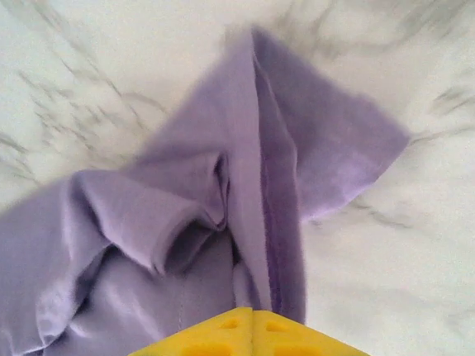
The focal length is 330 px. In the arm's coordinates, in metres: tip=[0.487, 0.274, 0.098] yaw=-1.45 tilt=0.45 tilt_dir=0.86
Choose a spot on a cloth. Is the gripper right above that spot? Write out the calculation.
Cloth: pixel (234, 215)
Where the gripper would land: (304, 249)
Gap right in the image ≈ -0.032 m
Gap up in the image ≈ 0.021 m
Image right, in the arm's axes = (cos(yaw), sin(yaw)) = (cos(-1.45), sin(-1.45)) = (0.121, -0.993)
Image up, in the arm's axes = (-sin(yaw), cos(yaw)) = (0.993, 0.121)
Move = gap right · image right + gap up · image up = -0.032 · (0.121, -0.993) + 0.021 · (0.993, 0.121) = (0.017, 0.034) m
Goal = tip + move = (0.487, 0.274) + (0.017, 0.034) = (0.504, 0.308) m
Length of the move = √(0.017² + 0.034²) = 0.038 m
Lined up (within 0.02 m)? 0.038 ≥ 0.02, so no
